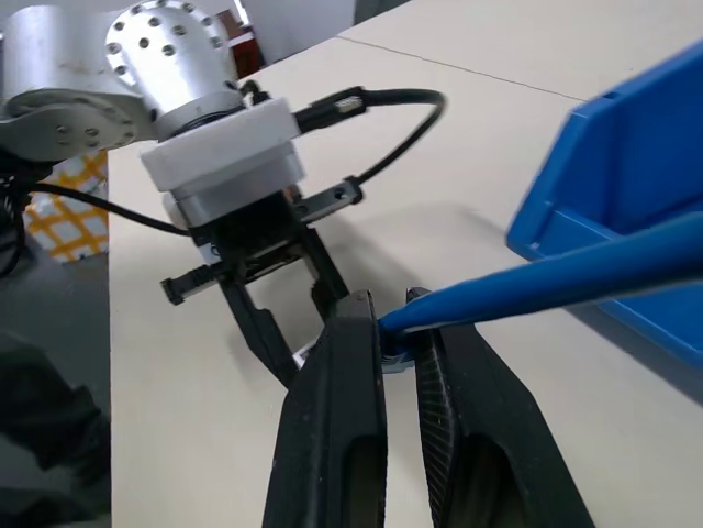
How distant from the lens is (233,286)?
0.631 ft

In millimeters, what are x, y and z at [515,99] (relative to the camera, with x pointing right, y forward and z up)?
(147, 372, 145)

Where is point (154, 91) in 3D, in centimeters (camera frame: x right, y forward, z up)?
(-8.7, 19.5, 8.0)

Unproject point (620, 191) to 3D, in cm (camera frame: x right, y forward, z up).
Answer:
(13.5, 21.1, 3.7)

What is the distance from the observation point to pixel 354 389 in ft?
0.21

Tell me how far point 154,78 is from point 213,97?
0.094 feet

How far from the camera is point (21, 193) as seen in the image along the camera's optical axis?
0.23 metres

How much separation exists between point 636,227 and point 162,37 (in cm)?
25.5

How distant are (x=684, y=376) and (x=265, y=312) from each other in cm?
17.5

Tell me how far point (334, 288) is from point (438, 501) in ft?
0.45

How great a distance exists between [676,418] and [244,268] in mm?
184

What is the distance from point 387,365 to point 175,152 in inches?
3.66

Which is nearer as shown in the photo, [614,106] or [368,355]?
[368,355]

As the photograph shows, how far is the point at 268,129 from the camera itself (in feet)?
0.47

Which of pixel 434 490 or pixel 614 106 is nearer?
pixel 434 490

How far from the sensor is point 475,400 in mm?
63

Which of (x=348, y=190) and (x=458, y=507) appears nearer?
(x=458, y=507)

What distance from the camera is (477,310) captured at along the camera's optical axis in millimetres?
62

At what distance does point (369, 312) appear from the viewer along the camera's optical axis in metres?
0.08

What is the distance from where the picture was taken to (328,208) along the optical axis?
0.663 feet

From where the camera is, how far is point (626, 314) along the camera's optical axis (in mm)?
164
